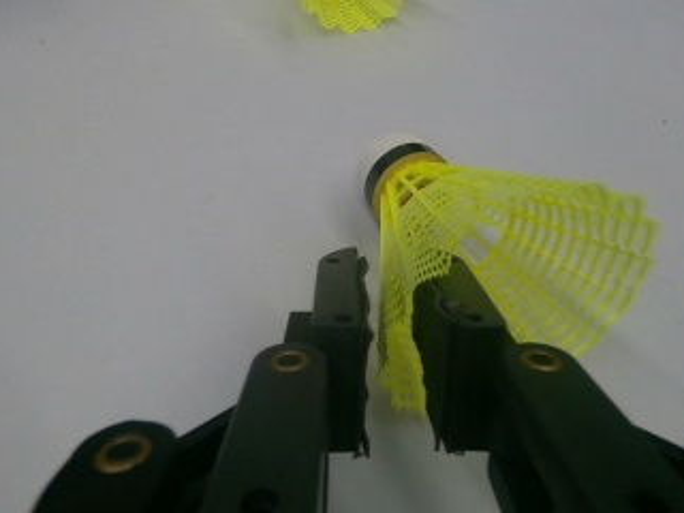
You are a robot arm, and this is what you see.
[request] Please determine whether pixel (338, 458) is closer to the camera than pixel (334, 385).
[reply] no
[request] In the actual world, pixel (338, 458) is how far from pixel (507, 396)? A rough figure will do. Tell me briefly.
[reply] Estimated: 6 centimetres.
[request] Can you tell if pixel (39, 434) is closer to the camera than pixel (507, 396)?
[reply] no
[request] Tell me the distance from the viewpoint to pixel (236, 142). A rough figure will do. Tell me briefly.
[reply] I'd estimate 17 centimetres.
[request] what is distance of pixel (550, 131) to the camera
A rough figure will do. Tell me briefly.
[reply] It's about 18 centimetres away.
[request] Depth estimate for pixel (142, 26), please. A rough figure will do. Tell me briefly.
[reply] Approximately 21 centimetres.
